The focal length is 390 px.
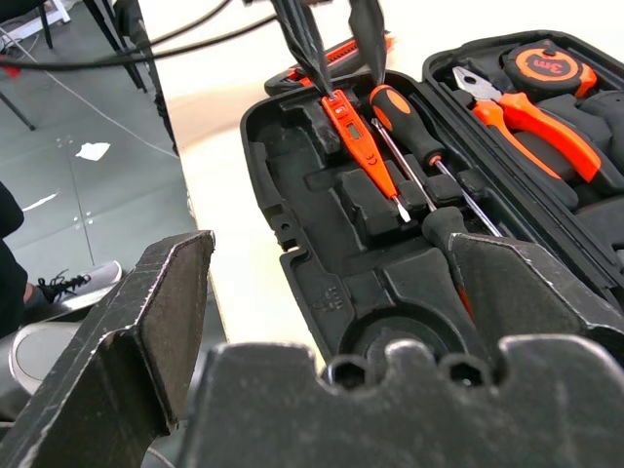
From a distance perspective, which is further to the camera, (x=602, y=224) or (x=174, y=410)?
(x=602, y=224)

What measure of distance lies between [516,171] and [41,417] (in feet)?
0.83

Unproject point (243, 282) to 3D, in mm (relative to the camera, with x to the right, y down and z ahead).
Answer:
(-39, 30, 232)

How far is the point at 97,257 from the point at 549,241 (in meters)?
1.18

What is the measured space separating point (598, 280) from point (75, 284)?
1.12 metres

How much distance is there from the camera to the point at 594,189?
0.786 feet

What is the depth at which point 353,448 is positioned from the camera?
39 millimetres

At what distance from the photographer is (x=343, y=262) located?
0.23 metres

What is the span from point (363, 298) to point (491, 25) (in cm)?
33.2

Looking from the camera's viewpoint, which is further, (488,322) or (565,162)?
(565,162)

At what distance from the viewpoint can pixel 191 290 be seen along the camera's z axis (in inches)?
3.24

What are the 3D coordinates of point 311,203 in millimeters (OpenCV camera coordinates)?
(2, -20, 259)

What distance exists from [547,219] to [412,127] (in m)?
0.11

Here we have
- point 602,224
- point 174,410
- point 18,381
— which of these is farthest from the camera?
point 18,381

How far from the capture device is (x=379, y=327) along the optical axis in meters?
0.20

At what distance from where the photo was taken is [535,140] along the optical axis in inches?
10.30

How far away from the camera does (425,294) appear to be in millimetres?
195

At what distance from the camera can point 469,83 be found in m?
0.30

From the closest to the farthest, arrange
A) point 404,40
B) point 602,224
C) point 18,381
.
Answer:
point 602,224
point 18,381
point 404,40

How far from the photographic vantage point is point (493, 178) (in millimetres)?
235

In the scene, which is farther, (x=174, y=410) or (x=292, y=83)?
(x=292, y=83)

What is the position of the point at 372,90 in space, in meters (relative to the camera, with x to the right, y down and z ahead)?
(0.052, -0.114, 0.308)

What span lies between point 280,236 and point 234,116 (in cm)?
15.4
